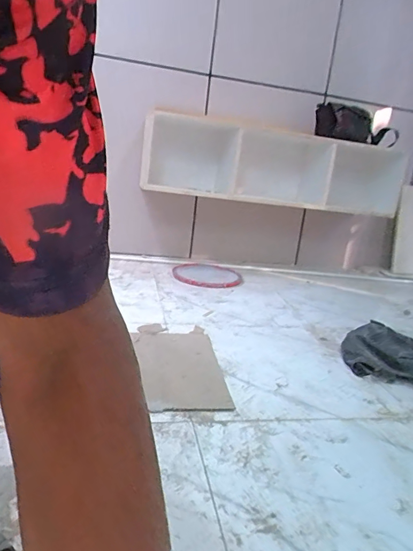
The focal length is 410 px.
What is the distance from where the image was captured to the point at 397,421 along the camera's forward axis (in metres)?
0.852

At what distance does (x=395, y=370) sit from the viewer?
103.0 centimetres

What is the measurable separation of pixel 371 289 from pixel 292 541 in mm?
1453

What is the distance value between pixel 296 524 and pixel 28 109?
61.5cm

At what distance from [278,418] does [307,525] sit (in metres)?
0.246

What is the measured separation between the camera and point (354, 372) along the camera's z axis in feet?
3.420

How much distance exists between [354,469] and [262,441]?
15.9 centimetres

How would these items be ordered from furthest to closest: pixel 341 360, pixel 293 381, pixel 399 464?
pixel 341 360, pixel 293 381, pixel 399 464

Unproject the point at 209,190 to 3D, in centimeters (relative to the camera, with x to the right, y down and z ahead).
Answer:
(1.2, -35.3, 168.9)

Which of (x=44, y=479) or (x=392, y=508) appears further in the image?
(x=392, y=508)

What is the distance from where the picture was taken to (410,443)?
0.782 metres

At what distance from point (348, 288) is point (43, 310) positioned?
1715 millimetres

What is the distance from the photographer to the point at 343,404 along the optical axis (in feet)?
2.908

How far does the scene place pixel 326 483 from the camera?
652mm

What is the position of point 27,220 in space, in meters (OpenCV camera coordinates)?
(-0.073, -0.022, 0.165)

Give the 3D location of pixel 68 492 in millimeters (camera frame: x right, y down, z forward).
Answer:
(-63, 99, 186)

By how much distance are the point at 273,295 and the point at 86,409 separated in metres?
1.404

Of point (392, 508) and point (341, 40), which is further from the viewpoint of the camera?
point (341, 40)

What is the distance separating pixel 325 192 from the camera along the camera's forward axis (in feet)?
5.412

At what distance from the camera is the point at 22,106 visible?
156mm

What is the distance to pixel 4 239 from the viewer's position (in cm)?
16.5

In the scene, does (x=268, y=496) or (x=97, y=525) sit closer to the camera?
(x=97, y=525)

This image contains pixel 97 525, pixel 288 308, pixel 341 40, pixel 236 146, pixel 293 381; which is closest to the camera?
pixel 97 525
